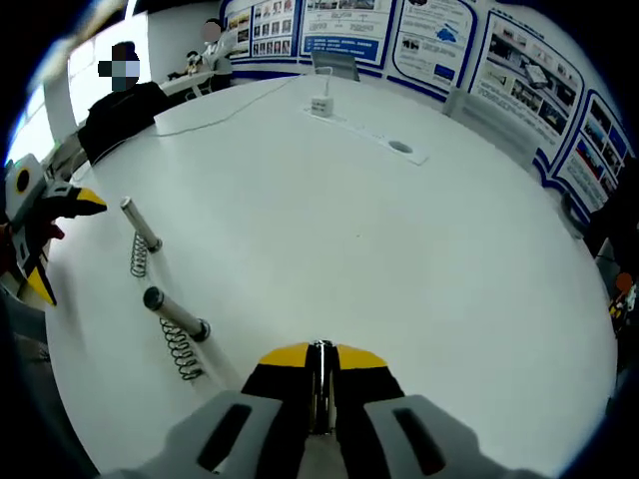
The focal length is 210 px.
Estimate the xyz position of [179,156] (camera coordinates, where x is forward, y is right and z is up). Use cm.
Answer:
(24.1, -21.7, 13.8)

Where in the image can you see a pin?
(321, 384)

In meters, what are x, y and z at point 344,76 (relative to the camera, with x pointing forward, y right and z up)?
(1.131, 0.152, 1.220)

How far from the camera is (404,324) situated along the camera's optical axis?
134 mm

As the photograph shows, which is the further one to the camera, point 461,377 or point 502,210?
point 502,210

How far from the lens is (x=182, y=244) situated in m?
0.15

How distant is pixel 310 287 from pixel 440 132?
526mm

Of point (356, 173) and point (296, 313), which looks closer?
point (296, 313)

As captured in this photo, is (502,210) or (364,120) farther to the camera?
(364,120)

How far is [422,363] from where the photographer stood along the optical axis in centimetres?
11.7

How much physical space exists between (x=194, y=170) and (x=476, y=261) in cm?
34.2

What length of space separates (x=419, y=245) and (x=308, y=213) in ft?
0.35

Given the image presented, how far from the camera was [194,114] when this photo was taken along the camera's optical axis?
367mm

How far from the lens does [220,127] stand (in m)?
0.30

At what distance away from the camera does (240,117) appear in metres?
0.33

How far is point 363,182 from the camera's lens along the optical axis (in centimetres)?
22.6

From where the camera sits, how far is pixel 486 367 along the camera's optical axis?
112 millimetres

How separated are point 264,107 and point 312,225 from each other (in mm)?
367
